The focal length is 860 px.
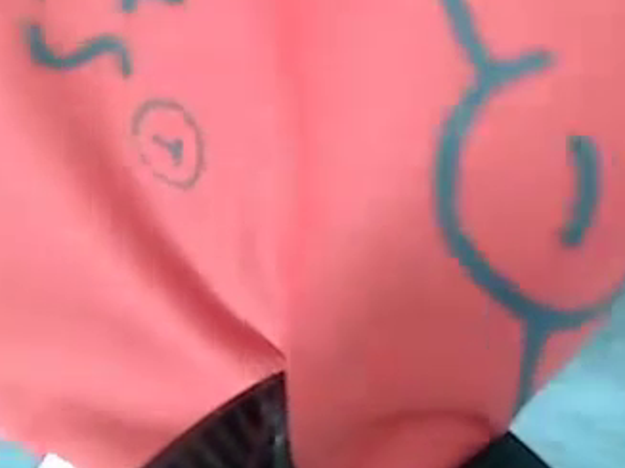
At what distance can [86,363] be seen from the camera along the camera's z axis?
186 millimetres

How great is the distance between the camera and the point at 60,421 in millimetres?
194

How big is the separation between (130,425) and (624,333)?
0.106 meters

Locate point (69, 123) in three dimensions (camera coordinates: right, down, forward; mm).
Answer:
(-42, -19, 157)

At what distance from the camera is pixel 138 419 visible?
190mm

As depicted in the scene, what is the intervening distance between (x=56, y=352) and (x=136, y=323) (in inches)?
0.85

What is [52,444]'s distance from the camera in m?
0.197

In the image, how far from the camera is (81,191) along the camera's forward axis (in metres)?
0.163

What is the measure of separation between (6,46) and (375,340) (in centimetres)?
8.1

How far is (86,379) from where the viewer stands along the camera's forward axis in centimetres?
18.8

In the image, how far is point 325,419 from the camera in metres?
0.123

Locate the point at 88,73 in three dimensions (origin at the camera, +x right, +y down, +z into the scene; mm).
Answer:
(-37, -27, 152)

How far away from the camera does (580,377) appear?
6.86 inches

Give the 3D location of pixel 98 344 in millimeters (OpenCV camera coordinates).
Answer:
(-43, 23, 183)

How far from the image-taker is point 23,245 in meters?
0.173
